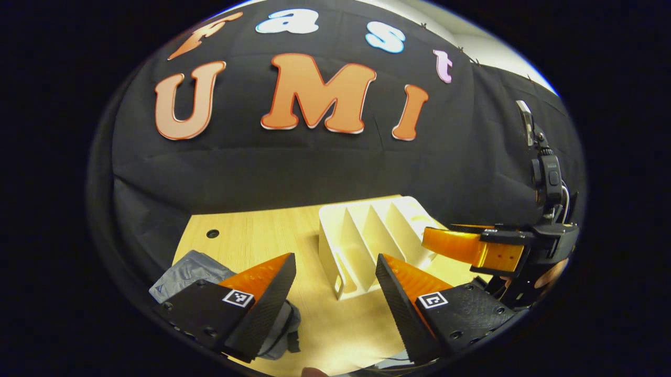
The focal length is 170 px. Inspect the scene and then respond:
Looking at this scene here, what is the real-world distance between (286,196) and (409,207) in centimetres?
49.4

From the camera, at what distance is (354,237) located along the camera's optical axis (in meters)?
0.437

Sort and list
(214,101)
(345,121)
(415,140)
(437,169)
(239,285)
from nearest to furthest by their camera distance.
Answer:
(239,285), (214,101), (345,121), (415,140), (437,169)

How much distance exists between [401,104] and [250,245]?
0.857 m

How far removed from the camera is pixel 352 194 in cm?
80.9

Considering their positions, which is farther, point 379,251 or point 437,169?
point 437,169

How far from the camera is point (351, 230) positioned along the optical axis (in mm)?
447

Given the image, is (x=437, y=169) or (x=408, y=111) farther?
(x=437, y=169)

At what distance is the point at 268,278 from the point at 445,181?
1229 mm

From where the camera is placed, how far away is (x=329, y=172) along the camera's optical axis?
699mm

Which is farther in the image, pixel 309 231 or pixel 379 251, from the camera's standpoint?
pixel 309 231

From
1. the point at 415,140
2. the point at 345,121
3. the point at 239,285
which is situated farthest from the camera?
the point at 415,140

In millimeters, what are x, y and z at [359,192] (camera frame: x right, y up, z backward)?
(127, -6, -817)

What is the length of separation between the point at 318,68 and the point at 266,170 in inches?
18.08

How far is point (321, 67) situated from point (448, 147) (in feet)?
3.028

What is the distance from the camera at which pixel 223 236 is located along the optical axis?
0.506 meters

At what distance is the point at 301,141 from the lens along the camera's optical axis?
1.862 feet

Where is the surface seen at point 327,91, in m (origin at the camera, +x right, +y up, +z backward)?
(-0.023, 0.381, -0.469)

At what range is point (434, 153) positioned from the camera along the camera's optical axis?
85.0 centimetres

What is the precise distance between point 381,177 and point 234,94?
747mm

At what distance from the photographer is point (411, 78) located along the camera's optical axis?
20.03 inches

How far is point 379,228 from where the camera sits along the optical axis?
474 millimetres

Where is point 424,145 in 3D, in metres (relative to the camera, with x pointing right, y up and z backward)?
(0.491, 0.287, -0.781)
